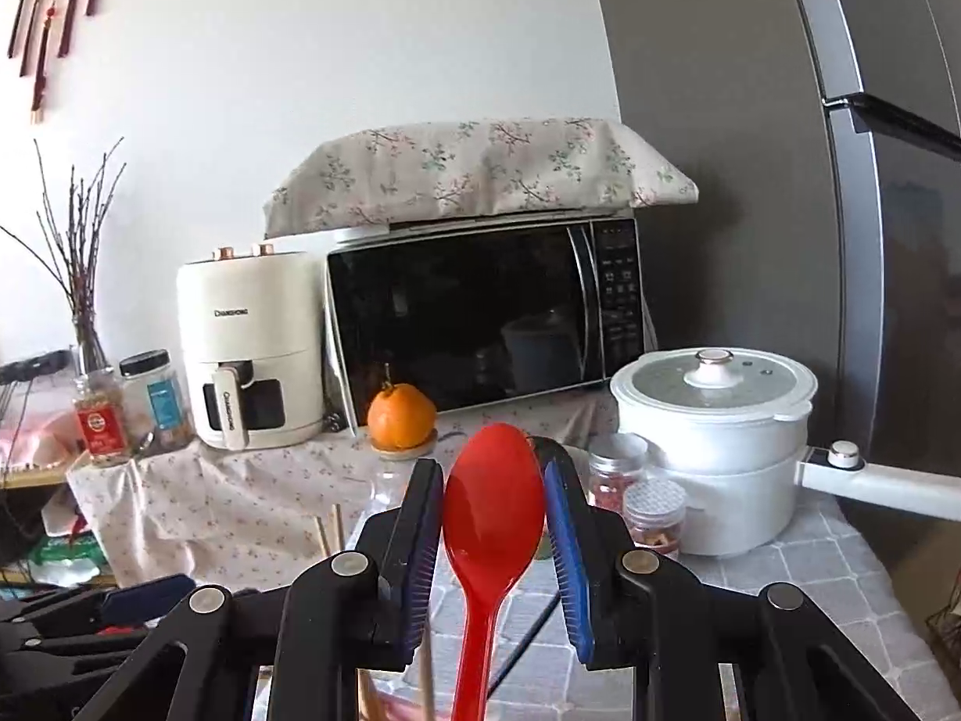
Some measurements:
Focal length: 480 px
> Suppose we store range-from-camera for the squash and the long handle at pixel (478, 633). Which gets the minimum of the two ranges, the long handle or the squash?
the long handle
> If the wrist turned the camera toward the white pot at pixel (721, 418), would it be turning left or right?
right
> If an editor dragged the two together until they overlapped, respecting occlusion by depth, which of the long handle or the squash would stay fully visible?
the long handle
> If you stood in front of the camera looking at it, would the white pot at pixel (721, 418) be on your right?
no
